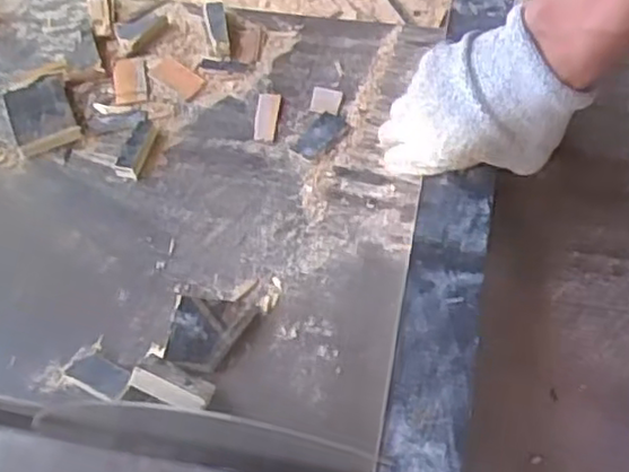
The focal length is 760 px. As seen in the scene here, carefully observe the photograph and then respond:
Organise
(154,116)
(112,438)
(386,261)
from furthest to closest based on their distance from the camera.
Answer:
(154,116)
(386,261)
(112,438)

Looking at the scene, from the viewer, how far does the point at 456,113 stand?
0.466m

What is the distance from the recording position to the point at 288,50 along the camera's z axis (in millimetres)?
641

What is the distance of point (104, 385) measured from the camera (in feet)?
1.562

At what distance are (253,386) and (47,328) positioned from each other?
0.480ft

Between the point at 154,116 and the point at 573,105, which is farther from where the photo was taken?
the point at 154,116

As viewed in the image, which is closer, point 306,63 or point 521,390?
point 521,390

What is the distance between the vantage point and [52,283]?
53.3cm

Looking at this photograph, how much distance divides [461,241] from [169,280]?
0.655 ft

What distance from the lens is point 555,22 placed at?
0.422 metres

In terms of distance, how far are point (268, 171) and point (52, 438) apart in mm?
237

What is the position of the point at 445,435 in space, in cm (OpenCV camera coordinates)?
(7.0, 10.7, 41.1)

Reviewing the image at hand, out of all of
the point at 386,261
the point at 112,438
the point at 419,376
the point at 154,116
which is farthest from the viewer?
the point at 154,116

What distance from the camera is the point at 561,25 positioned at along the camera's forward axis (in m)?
0.417

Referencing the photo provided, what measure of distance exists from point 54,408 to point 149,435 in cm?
6.5

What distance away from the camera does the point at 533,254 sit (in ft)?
1.722

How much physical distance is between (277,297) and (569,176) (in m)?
0.228

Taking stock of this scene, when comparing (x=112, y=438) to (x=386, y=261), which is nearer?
(x=112, y=438)

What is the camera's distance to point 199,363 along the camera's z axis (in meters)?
0.488

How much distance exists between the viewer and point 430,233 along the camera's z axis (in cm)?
47.5

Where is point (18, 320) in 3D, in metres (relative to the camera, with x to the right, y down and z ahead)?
(-0.200, 0.057, 0.521)

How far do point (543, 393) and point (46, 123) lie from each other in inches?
16.21

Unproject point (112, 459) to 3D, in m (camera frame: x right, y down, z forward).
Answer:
(-0.122, 0.135, 0.468)
